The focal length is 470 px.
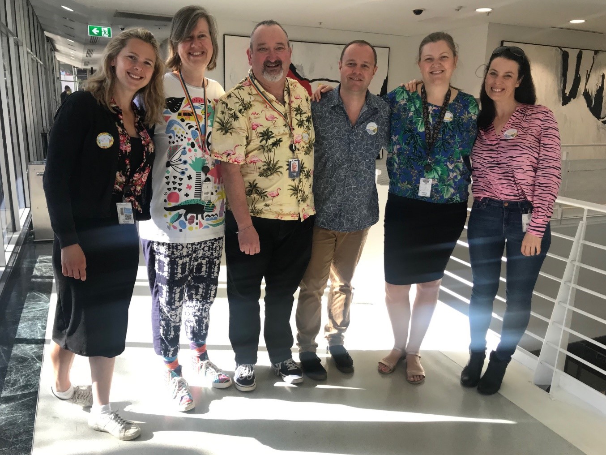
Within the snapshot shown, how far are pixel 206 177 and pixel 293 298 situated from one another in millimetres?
802

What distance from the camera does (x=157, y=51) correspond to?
191cm

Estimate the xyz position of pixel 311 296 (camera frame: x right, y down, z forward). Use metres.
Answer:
(0.05, 0.38, 2.55)

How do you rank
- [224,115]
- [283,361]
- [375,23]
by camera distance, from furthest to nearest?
[375,23]
[283,361]
[224,115]

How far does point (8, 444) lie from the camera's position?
1.98 metres

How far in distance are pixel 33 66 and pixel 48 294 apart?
273 inches

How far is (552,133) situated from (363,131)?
877mm

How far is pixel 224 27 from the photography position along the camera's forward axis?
26.6 ft

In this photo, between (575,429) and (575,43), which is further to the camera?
(575,43)

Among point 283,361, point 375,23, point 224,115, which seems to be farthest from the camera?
point 375,23

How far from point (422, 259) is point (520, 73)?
40.7 inches

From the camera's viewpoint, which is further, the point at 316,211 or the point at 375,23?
the point at 375,23

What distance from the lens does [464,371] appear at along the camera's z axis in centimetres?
259

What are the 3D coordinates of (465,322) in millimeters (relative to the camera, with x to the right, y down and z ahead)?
(1121, 656, 3212)

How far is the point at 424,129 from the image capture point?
233cm

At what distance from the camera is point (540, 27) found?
8035 mm

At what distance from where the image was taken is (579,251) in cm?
250

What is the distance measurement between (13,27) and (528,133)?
6.34 metres

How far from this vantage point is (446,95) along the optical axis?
7.72 feet

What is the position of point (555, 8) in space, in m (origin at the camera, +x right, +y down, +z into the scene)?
(3.49, -3.03, 6.47)

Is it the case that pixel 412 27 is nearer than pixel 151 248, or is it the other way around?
pixel 151 248

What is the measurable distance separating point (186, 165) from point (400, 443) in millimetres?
1561

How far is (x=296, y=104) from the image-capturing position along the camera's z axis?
2222mm
